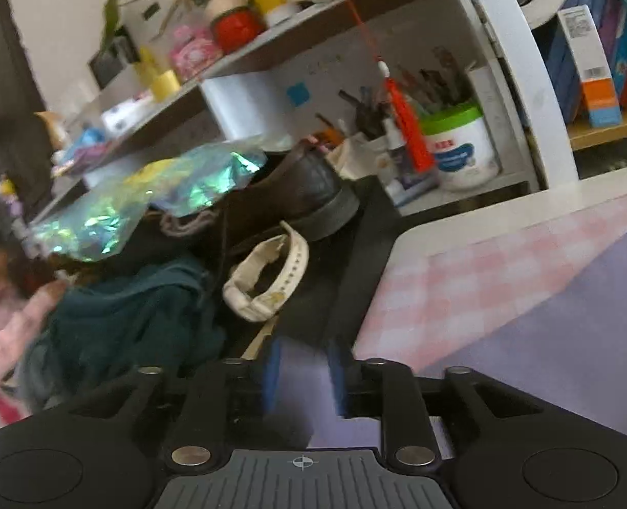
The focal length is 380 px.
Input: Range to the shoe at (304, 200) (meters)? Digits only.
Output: 0.372
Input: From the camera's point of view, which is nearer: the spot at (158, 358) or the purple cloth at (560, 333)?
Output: purple cloth at (560, 333)
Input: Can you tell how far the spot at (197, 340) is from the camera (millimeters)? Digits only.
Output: 302
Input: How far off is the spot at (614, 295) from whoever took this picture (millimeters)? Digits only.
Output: 186
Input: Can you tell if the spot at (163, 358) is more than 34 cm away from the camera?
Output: no
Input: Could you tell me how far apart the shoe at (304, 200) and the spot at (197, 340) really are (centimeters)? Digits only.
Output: 16.6
